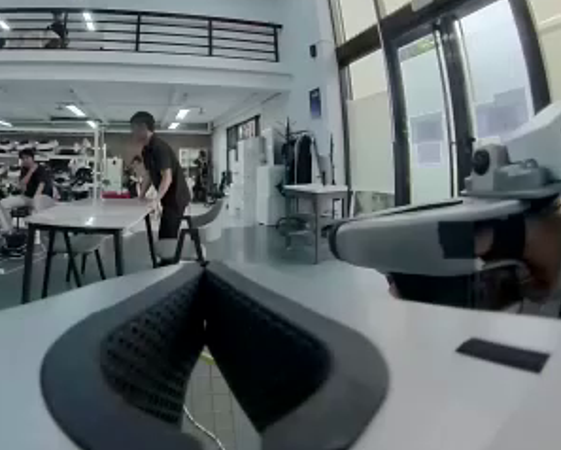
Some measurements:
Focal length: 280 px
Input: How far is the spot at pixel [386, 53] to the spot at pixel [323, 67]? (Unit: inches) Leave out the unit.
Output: 36.7
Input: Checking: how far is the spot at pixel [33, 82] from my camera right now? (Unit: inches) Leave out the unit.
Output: 104.8
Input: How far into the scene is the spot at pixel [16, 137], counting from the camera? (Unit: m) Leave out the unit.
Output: 2.881
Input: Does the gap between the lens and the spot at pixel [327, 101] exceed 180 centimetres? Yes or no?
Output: yes
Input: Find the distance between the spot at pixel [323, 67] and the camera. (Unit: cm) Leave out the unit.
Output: 356.8
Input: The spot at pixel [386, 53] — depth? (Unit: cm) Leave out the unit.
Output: 293.9
